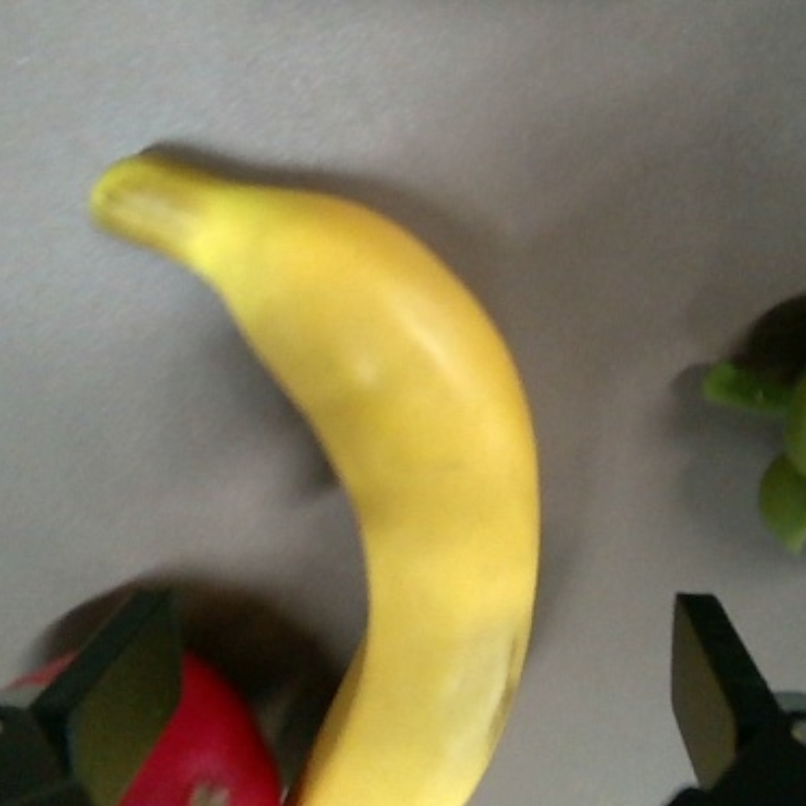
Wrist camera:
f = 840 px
In my own camera frame, to point at the curved yellow banana I have to go up.
Measured from the camera, the curved yellow banana is 15cm away.
